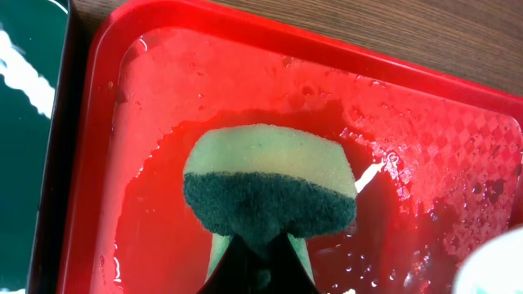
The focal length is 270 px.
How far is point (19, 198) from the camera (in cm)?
15.2
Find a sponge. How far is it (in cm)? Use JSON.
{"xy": [270, 188], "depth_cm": 8.2}
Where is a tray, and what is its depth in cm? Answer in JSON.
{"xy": [200, 68], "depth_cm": 17.6}
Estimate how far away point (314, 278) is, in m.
0.21
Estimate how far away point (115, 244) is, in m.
0.17
